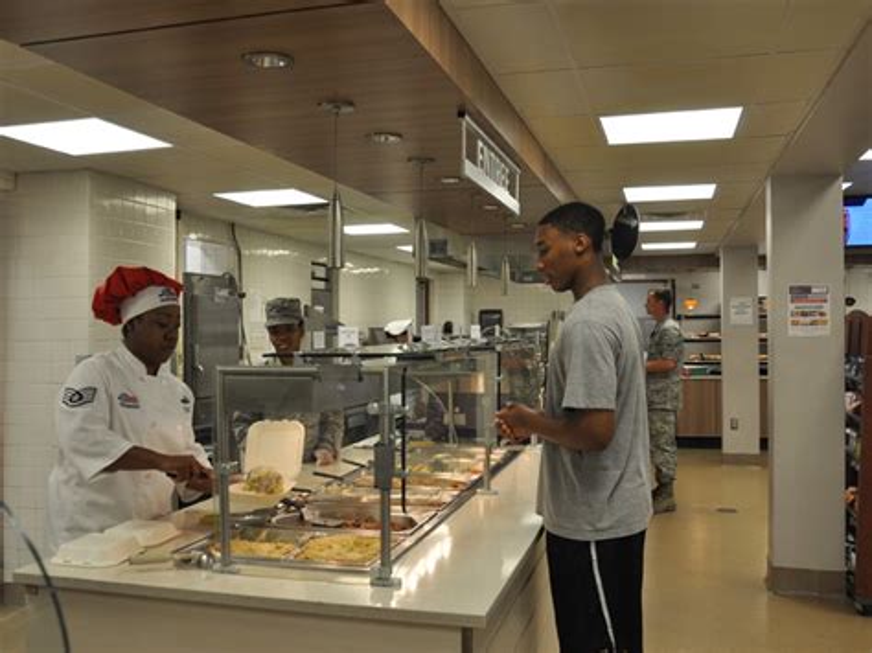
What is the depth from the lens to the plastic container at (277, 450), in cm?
246.5
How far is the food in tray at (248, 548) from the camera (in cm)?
219.1
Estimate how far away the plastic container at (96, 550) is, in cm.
211.5
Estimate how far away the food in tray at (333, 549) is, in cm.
219.1
